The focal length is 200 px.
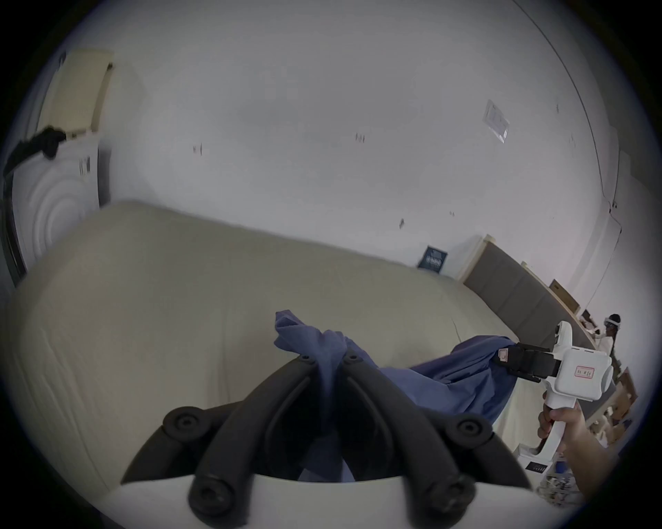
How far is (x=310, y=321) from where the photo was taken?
1.446 ft

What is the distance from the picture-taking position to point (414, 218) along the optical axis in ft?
2.942

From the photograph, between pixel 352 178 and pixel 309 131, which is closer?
pixel 309 131

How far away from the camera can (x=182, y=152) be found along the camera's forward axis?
0.576 meters

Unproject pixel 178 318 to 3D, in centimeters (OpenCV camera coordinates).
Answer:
(-31.2, 10.7, 30.8)

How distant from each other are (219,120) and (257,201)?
1.289 feet

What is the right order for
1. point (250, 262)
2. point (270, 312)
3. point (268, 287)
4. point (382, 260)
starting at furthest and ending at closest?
1. point (382, 260)
2. point (250, 262)
3. point (268, 287)
4. point (270, 312)

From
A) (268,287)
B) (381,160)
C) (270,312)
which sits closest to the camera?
(270,312)

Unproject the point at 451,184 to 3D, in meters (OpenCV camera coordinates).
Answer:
(0.605, -0.410, 0.810)

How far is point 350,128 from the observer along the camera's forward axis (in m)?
0.645

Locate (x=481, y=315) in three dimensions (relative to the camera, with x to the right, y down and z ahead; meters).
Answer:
(0.714, 0.238, 0.735)

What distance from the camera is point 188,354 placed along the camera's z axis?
0.862 feet

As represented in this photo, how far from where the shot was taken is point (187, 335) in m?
0.290

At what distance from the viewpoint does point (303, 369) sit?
8.3 cm

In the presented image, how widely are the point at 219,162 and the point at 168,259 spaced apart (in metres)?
0.463

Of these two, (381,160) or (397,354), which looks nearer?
(397,354)

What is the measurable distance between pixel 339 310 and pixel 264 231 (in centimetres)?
46.6

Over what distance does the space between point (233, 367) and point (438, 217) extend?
1049mm

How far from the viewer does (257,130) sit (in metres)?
0.603

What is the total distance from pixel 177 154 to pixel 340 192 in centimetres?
75.2

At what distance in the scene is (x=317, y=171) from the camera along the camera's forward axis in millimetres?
728

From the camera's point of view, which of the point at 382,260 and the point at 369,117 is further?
the point at 382,260

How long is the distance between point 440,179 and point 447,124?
0.917ft
